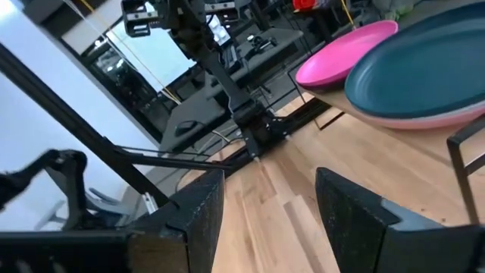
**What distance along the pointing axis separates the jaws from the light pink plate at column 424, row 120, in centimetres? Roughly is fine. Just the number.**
14

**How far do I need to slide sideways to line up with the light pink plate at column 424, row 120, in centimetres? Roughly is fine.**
17 right

